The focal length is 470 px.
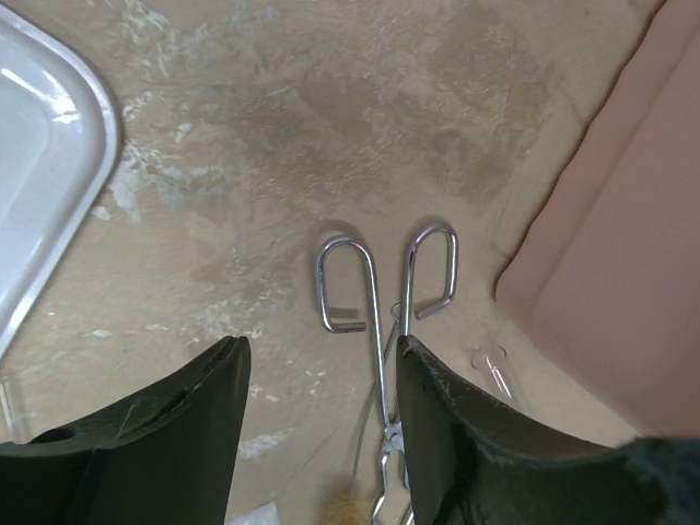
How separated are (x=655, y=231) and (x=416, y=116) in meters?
0.11

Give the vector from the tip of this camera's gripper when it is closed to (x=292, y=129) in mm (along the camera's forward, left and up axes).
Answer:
(53, 16, 83)

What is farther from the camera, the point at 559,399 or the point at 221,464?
the point at 559,399

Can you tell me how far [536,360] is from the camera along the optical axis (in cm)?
28.5

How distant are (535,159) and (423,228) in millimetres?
71

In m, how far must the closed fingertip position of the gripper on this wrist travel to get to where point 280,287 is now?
0.08

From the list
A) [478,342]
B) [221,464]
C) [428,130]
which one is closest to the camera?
[221,464]

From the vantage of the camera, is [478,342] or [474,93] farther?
[478,342]

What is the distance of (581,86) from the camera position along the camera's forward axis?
0.783ft

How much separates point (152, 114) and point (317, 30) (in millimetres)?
75

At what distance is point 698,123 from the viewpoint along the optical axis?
0.633ft

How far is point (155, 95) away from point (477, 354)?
207 mm

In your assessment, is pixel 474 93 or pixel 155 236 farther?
pixel 474 93

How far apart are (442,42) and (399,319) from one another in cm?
13.4

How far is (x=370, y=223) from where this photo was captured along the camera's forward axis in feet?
0.73

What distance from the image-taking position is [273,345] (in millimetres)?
226

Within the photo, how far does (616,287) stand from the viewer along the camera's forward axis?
0.19 m

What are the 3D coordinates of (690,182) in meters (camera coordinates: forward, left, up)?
(0.184, -0.134, 0.031)

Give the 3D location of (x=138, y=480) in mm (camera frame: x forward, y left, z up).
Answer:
(66, 30, -31)

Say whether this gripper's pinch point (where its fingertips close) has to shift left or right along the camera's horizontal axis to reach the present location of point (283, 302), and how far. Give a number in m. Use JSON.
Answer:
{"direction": "left", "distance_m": 0.022}

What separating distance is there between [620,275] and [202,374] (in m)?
0.17

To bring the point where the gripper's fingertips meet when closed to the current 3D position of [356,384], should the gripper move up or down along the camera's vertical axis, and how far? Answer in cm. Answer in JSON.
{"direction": "down", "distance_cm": 3.8}

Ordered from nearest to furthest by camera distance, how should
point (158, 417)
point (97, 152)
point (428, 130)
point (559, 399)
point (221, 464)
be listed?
point (158, 417)
point (221, 464)
point (97, 152)
point (428, 130)
point (559, 399)

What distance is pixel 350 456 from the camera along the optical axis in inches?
10.27

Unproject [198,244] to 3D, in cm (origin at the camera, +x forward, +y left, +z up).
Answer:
(20.2, 6.5, 0.8)

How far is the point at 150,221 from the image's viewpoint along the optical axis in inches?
7.61

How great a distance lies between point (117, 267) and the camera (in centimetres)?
19.4
